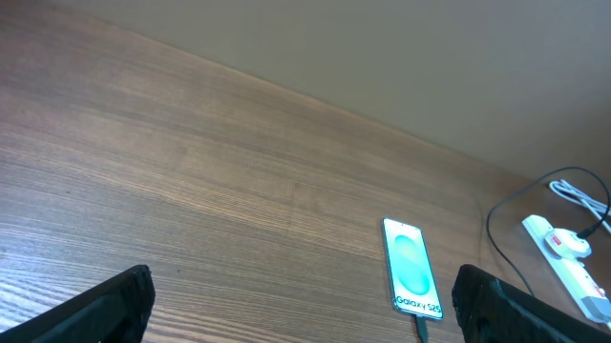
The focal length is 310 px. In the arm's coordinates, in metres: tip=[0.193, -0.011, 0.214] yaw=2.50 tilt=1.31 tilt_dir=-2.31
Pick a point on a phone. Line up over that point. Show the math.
Phone: at (416, 301)
Spot straight below the gripper: below the image
Error right in the image ≈ 0.237 m
Error up in the image ≈ 0.132 m
Image right, in the arm's axes = (cos(yaw), sin(yaw)) = (cos(2.50), sin(2.50)) = (-0.801, 0.598)
Image up, in the arm's axes = (-sin(yaw), cos(yaw)) = (-0.598, -0.801)
Move = error right · image right + error up · image up = 0.237 · (-0.801, 0.598) + 0.132 · (-0.598, -0.801) = (-0.269, 0.036) m
New position = tip + move = (0.193, -0.011) + (-0.269, 0.036) = (-0.076, 0.025) m
Length of the move = √((-0.269)² + 0.036²) = 0.271 m
Lined up to begin with (within 0.02 m)? 0.271 ≥ 0.02, so no
